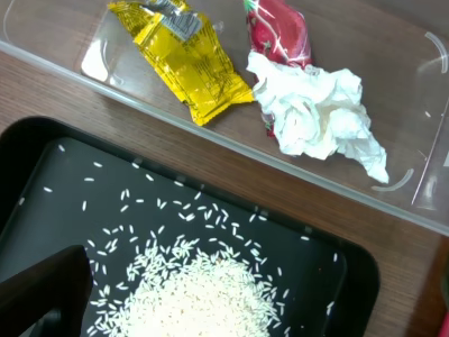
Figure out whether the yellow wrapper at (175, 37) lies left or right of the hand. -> left
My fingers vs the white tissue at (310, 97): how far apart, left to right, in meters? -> 0.027 m to the right
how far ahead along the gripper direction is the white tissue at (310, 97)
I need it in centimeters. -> ~15.9 cm
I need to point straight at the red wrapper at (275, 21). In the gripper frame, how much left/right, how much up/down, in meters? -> 0.004 m to the right, 0.031 m up
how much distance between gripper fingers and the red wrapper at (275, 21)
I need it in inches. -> ~7.9 in
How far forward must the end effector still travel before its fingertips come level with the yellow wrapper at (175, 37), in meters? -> ~0.165 m
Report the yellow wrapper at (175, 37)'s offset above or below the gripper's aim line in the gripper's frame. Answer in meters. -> 0.026 m up
